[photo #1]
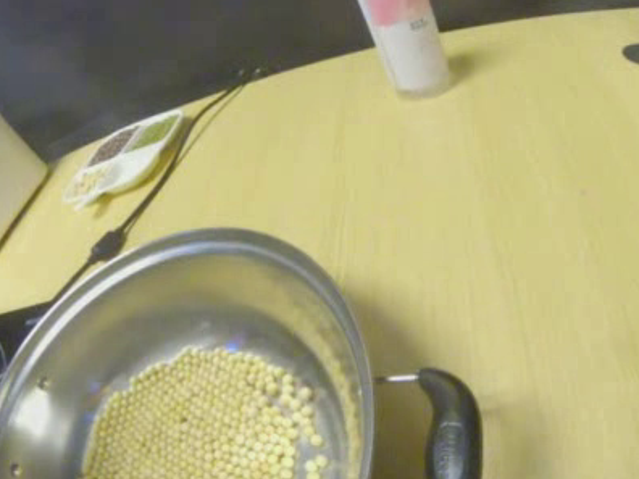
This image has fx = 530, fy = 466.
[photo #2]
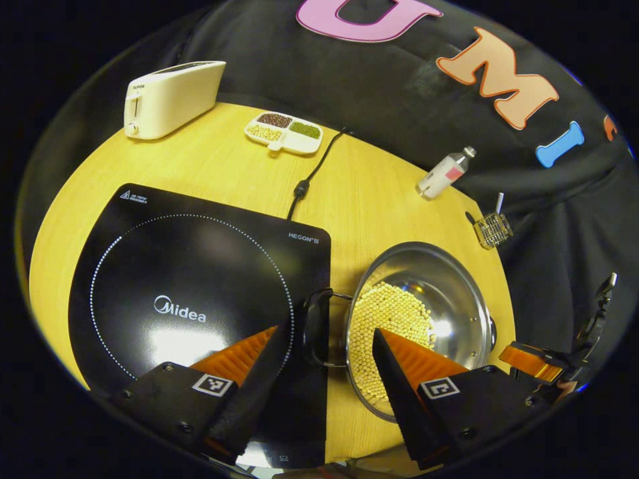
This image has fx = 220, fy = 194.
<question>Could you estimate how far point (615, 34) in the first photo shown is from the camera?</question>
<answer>47.9 centimeters</answer>
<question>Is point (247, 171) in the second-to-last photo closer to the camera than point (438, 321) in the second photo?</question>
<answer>no</answer>
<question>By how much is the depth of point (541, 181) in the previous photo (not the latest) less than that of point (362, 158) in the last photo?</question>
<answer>13.1 centimeters</answer>
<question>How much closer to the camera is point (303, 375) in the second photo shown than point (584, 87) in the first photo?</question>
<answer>26.9 centimeters</answer>
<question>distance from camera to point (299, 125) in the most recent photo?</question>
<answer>44.3 centimeters</answer>
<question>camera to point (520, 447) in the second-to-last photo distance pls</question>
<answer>22.0 centimeters</answer>
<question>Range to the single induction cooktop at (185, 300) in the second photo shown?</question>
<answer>14.8 centimeters</answer>
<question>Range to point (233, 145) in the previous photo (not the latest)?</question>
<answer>57.2 centimeters</answer>
